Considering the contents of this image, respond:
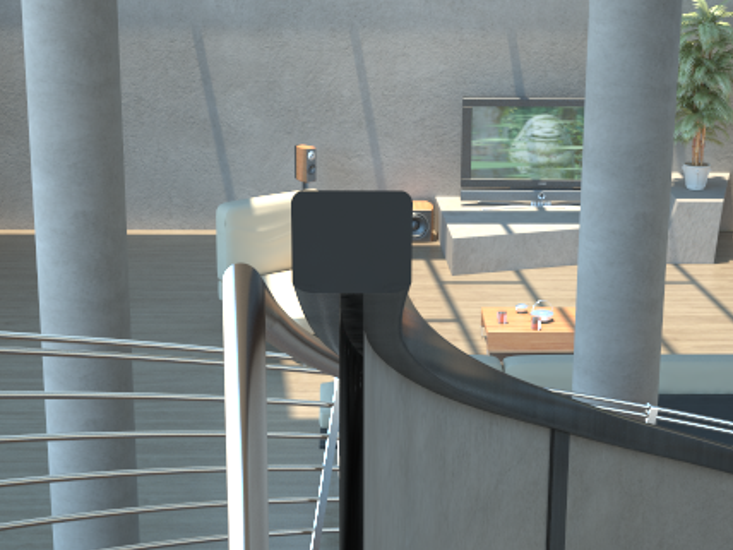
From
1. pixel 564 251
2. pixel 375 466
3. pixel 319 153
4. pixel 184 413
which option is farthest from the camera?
pixel 319 153

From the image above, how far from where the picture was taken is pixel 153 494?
9.26 m

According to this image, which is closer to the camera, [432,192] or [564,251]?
[564,251]

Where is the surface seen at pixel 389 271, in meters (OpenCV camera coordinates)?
(0.02, 0.00, 1.30)

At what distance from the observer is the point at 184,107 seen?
14767 mm

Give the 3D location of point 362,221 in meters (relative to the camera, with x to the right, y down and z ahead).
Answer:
(0.00, -0.05, 1.29)

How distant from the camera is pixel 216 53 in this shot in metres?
14.6

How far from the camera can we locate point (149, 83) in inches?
579

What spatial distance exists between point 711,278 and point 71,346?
836 cm

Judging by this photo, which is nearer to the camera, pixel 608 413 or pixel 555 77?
pixel 608 413

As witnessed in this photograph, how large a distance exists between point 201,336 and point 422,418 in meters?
9.58

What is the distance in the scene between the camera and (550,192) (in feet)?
48.0

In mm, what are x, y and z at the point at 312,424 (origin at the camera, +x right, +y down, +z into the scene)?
(-363, 1009, 10319)

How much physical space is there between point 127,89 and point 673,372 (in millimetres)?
7559

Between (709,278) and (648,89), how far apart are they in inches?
304

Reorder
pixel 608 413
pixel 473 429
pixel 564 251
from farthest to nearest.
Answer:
pixel 564 251 > pixel 608 413 > pixel 473 429

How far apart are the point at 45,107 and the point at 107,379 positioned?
3.92ft

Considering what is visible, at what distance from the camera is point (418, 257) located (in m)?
14.2

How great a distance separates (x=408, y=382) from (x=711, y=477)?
2.46 m

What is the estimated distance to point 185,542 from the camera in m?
4.67

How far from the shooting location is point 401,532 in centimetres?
241

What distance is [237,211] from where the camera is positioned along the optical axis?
39.2ft

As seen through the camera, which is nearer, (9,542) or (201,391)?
(9,542)
